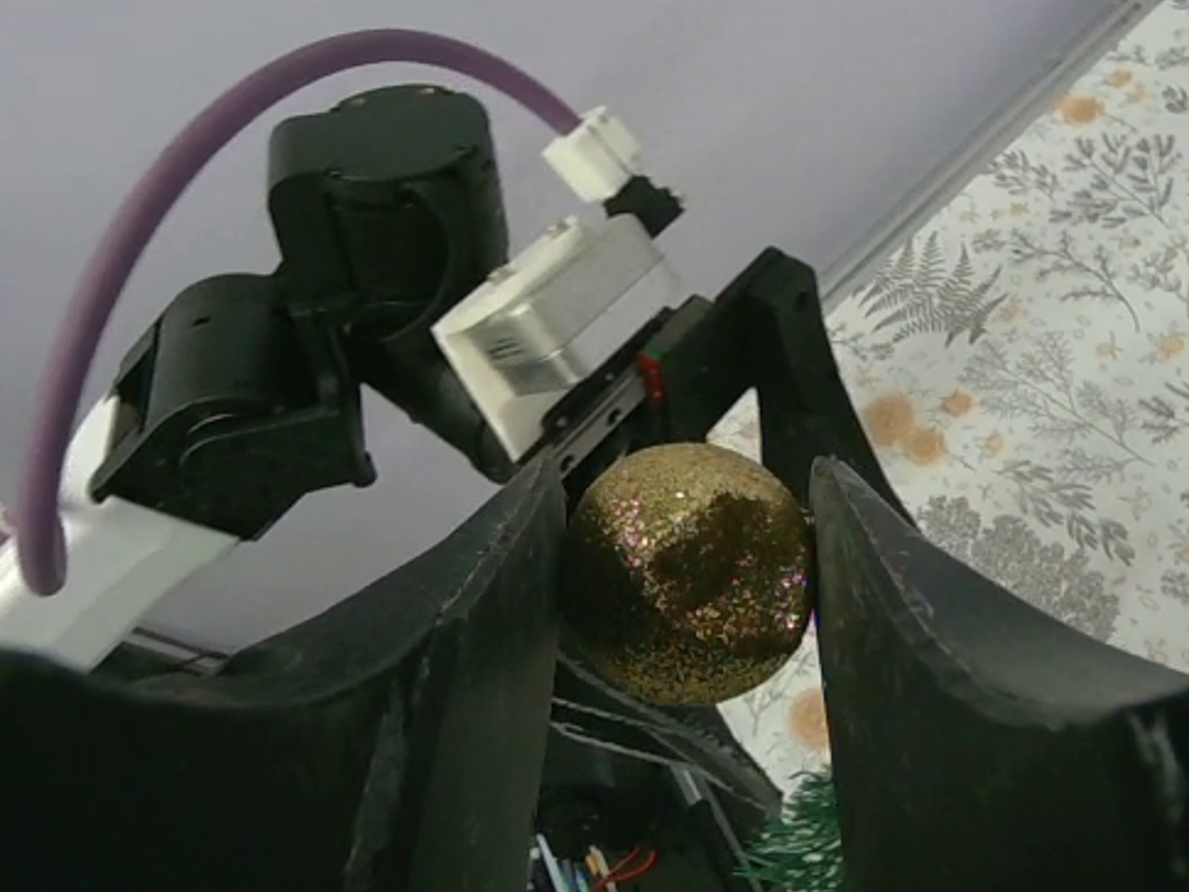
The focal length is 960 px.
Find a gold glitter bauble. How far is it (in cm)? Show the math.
Location: (687, 596)
Edge pixels: (686, 444), (686, 702)
Apparent size = 702 - 444 = 258 px
True size: about 3.5 cm
Depth = focal length * true size / apparent size = 960 * 3.5 / 258 = 13.0 cm
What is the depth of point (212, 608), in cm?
80.3
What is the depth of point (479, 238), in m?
0.30
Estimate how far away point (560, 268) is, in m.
0.22
